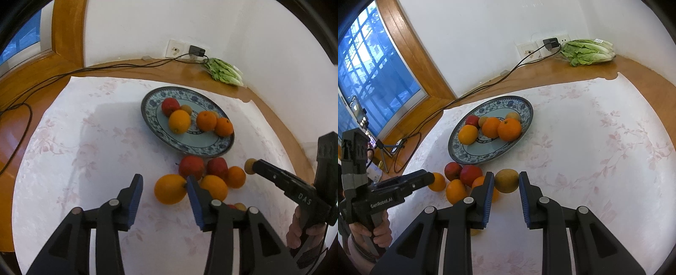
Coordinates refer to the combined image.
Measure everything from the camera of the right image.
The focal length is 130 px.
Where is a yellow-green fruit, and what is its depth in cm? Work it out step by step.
Position in the image: (506, 180)
Edge pixels: (506, 193), (507, 168)
Size in pixels = sqrt((507 - 506)**2 + (193 - 168)**2) = 25 px
Real size ~ 2.5 cm
Depth = focal length * real size / size in pixels = 130 * 2.5 / 25 = 13.0 cm
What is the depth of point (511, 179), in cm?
12.1
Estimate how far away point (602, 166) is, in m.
0.120
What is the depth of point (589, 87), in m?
0.221
